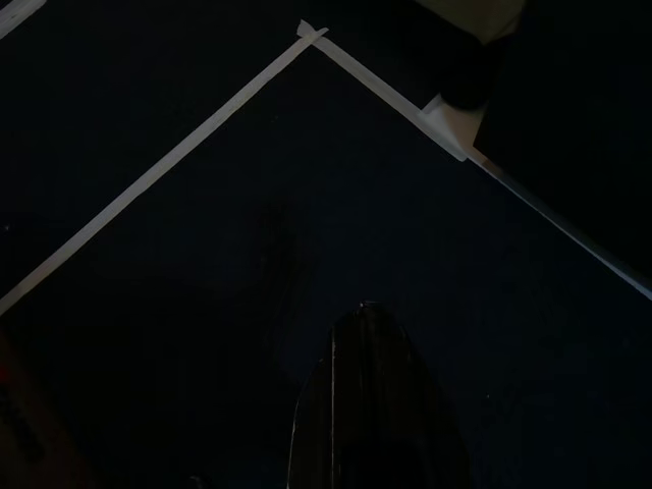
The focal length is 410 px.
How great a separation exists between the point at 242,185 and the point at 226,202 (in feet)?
0.126

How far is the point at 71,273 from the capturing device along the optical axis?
27.00 inches

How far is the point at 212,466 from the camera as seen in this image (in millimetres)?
574

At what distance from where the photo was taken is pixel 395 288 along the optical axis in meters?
0.615

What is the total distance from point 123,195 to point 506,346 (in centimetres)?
66.8

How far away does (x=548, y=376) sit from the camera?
555mm

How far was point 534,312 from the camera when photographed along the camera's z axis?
1.904ft

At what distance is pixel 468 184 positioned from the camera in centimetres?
65.3

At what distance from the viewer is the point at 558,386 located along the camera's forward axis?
550mm

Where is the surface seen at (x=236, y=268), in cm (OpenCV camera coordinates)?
(-13.5, 3.9, 64.9)

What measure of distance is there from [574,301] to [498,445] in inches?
8.93

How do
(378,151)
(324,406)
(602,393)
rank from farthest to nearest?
(378,151)
(602,393)
(324,406)

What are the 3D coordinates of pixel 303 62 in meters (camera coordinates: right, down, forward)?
(-0.035, -0.332, 0.746)

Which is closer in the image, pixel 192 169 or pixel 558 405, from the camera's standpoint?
pixel 558 405

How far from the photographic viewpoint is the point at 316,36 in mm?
764

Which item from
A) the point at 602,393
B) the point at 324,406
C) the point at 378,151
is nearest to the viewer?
the point at 324,406

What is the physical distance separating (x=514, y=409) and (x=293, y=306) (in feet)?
1.111

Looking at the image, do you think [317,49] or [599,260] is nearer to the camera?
[599,260]

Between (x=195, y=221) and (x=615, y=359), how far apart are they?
652 millimetres

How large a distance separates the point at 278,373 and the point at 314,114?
1.431ft

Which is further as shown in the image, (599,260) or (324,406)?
(599,260)

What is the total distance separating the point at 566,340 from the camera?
563mm

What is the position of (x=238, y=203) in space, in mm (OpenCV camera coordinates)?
(-138, -67, 678)
